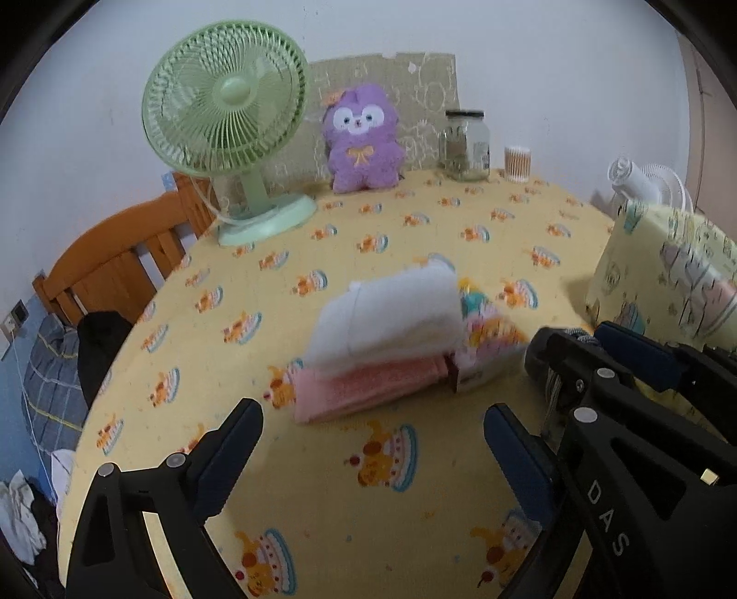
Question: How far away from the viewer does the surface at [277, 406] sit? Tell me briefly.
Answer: Close to 16.7 cm.

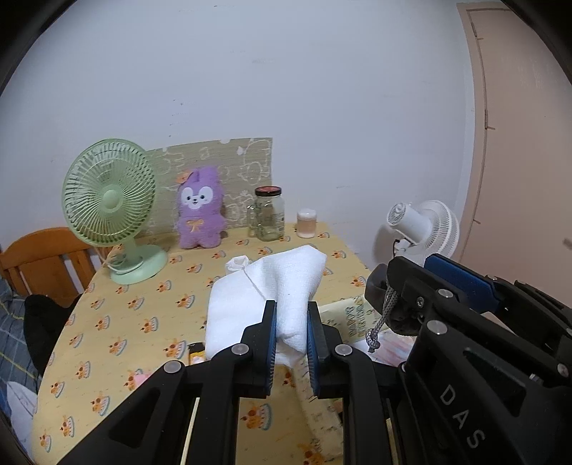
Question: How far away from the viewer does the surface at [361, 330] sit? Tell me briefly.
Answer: Close to 27.6 cm.

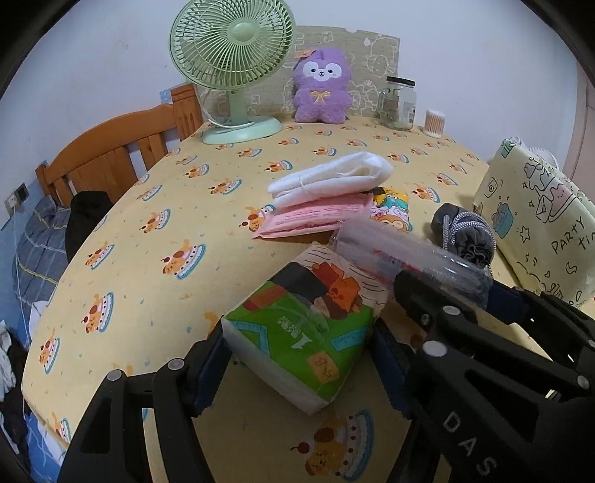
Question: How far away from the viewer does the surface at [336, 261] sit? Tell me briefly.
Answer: Close to 12.3 cm.

